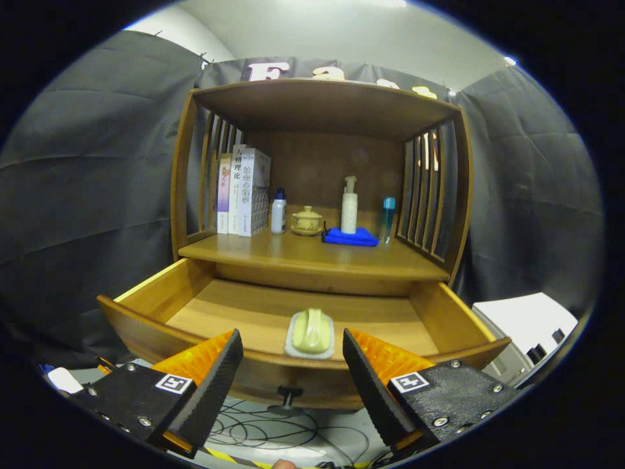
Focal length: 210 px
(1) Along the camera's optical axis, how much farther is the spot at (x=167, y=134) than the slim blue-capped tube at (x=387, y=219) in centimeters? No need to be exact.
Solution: 19
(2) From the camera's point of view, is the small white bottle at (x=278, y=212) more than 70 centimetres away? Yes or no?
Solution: no
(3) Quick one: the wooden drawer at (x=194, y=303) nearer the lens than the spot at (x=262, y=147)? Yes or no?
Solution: yes
